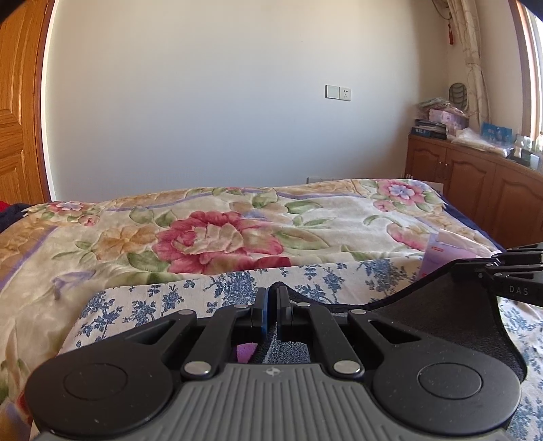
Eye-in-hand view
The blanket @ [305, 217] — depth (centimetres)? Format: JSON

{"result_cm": 62.2}

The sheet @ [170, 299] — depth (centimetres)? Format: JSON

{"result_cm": 31.2}

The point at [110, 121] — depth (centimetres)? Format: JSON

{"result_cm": 115.9}

